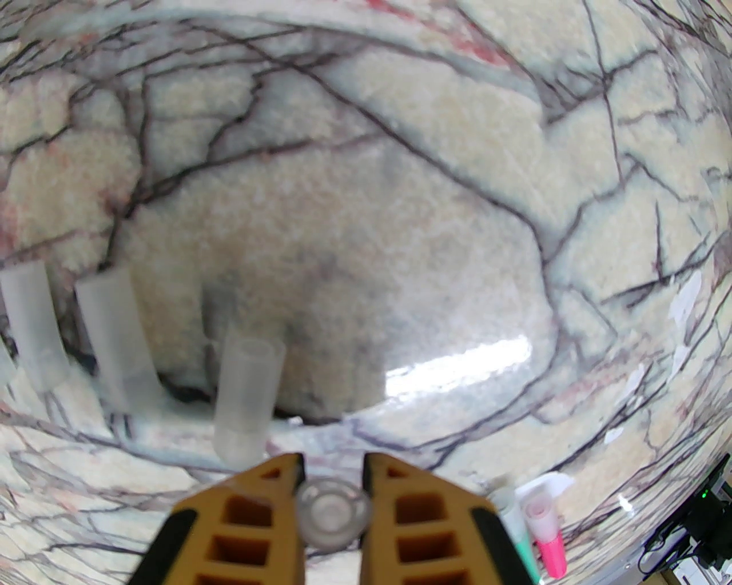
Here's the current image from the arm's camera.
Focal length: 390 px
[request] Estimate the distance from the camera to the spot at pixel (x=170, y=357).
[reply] approximately 0.096 m
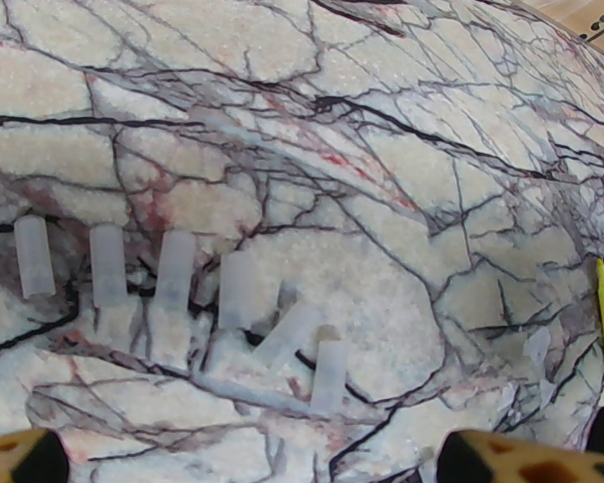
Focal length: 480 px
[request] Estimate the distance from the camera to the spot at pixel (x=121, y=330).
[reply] approximately 0.199 m
